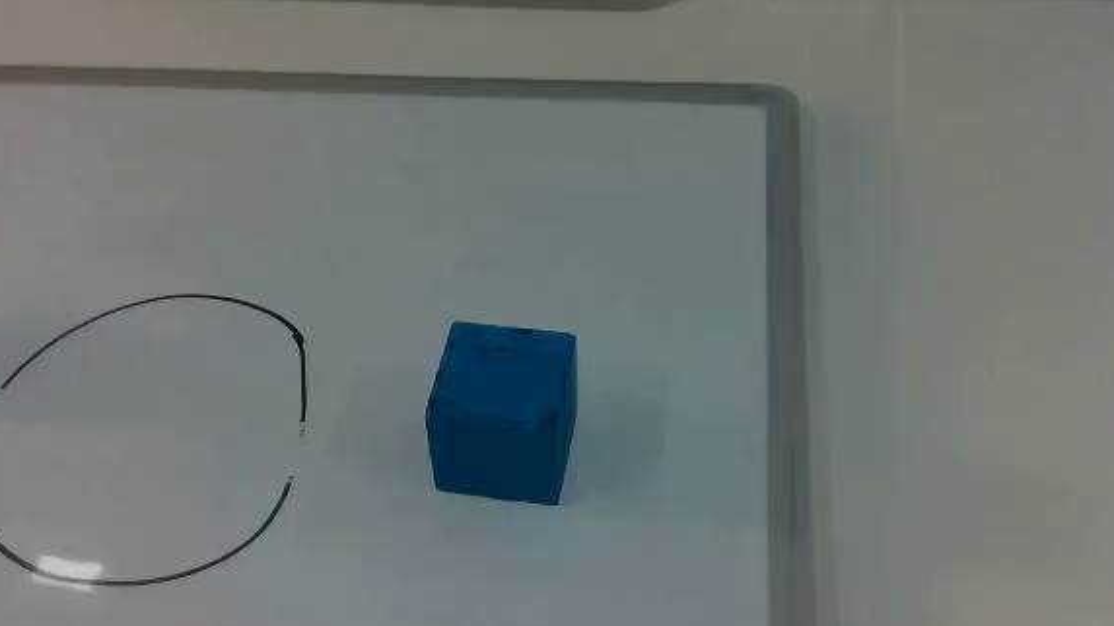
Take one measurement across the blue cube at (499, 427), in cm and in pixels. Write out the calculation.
Real span ≈ 6.8 cm
Edges: (491, 499), (511, 327)
Apparent span = √((511 - 491)² + (499 - 327)²) = 173 px
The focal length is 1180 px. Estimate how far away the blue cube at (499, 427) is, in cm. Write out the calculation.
Distance from the camera = focal length × real span / apparent span = 1180 × 6.8 / 173 = 46.4 cm
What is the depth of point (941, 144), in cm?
60.7
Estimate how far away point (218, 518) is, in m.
0.468
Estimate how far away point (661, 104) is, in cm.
63.1
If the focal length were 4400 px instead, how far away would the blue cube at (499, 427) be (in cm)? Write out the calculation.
Distance from the camera = focal length × real span / apparent span = 4400 × 6.8 / 173 = 172.9 cm
